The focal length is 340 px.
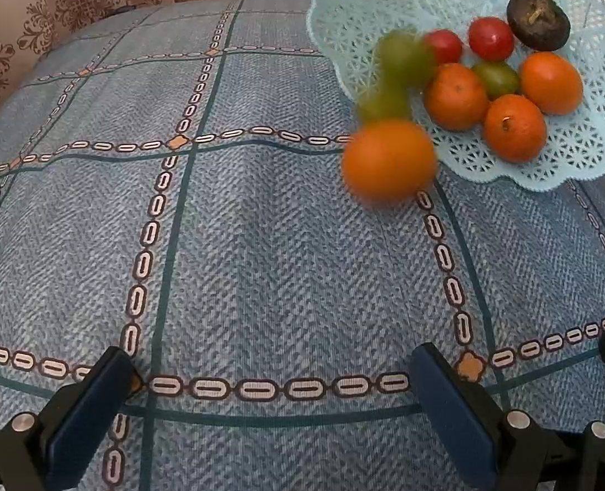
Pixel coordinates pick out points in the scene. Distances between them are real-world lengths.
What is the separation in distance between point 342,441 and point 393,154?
0.355 ft

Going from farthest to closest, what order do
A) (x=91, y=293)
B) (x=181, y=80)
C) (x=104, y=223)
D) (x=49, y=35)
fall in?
(x=49, y=35), (x=181, y=80), (x=104, y=223), (x=91, y=293)

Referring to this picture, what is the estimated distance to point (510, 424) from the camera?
0.062 metres

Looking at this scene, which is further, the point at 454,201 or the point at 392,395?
the point at 454,201

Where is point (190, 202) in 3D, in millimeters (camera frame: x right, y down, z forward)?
(-51, -20, 149)

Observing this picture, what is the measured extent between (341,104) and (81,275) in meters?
0.179

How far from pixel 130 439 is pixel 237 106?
0.186 meters

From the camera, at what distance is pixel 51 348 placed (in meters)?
0.102

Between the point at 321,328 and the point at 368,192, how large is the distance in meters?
0.059

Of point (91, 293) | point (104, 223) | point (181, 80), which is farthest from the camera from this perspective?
point (181, 80)

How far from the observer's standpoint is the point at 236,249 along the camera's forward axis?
5.34 inches

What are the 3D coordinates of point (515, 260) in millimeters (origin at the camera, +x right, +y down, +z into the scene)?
(103, 7, 141)

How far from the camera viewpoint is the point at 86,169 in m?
0.160

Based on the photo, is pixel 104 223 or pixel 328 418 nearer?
pixel 328 418

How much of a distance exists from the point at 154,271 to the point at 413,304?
0.103 meters

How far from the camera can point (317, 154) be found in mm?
176

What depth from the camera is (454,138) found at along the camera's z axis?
18.0 centimetres

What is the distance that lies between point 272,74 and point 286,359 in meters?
0.199

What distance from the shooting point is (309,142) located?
180 millimetres

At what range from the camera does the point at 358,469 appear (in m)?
0.091

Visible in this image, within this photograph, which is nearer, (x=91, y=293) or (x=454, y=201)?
(x=91, y=293)

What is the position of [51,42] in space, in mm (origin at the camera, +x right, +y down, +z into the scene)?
(-340, -290, 315)

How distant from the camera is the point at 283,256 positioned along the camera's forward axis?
136mm
